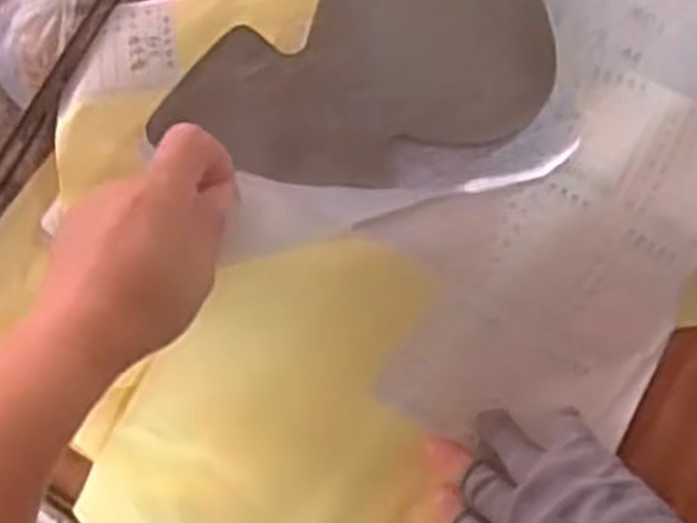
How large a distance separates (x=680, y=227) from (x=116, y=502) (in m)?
0.308

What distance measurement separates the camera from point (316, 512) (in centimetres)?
51.2

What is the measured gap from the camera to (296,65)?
0.494 metres

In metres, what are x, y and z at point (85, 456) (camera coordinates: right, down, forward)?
(-0.134, 0.099, 0.512)

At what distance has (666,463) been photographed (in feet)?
1.639

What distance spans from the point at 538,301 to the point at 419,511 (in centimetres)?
11.9

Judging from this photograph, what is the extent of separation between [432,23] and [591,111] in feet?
0.287

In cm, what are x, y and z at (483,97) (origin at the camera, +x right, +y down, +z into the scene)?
(6.6, -8.0, 50.0)

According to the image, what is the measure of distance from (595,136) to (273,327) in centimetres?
18.2

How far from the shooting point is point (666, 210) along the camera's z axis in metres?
0.493

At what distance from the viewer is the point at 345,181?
1.617 ft

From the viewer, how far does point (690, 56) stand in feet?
1.675

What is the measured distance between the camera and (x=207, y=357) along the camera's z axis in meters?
0.510

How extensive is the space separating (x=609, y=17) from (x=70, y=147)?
280 millimetres

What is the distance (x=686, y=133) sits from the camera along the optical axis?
1.640 ft

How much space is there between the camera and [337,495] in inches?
20.13

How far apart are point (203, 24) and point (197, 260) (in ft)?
0.532

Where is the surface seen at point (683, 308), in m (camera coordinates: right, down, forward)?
(0.161, 0.023, 0.500)
